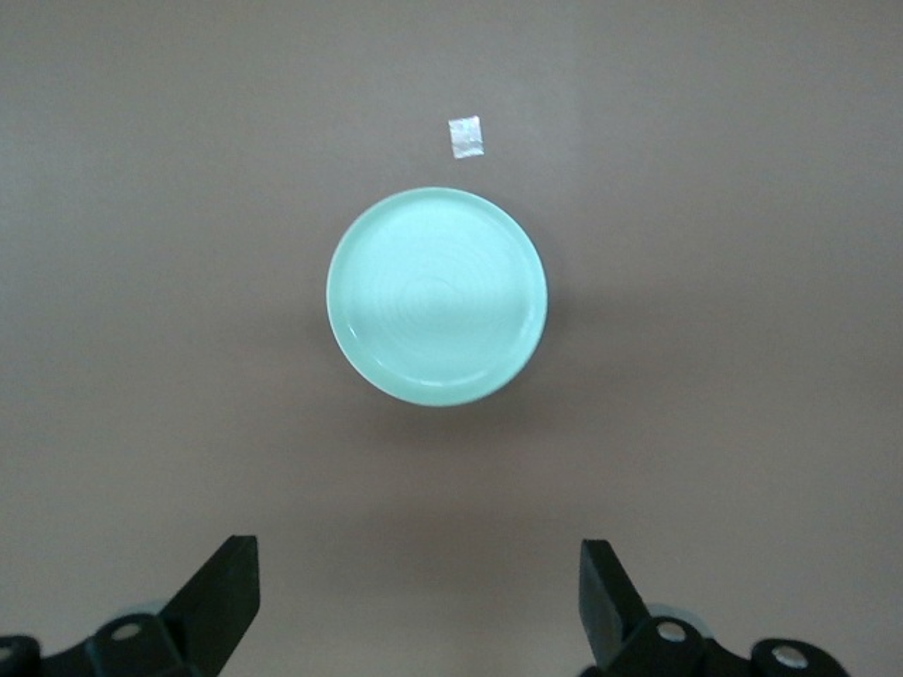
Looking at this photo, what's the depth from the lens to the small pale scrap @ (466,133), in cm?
44.3

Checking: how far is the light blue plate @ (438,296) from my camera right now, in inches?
18.7

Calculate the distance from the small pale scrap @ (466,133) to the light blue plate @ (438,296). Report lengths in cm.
13.6

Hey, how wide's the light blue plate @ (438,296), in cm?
18.5

